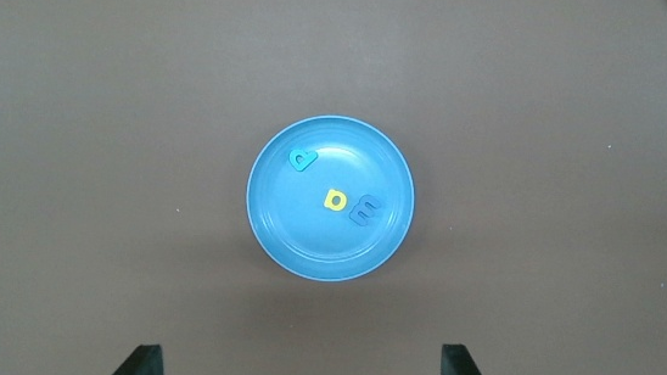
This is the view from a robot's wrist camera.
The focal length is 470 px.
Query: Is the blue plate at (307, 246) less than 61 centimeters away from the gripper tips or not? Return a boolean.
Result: true
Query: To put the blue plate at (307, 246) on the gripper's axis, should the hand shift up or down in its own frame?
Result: down
